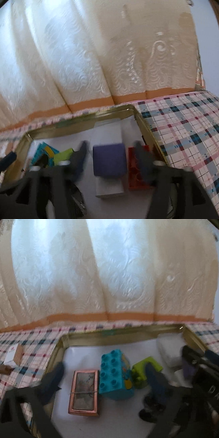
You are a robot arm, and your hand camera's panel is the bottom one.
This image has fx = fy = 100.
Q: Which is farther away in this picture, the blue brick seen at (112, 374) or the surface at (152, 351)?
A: surface at (152, 351)
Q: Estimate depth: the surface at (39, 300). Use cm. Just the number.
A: 28.1
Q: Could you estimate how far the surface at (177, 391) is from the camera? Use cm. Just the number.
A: 5.4
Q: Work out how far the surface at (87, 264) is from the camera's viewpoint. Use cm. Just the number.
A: 21.6
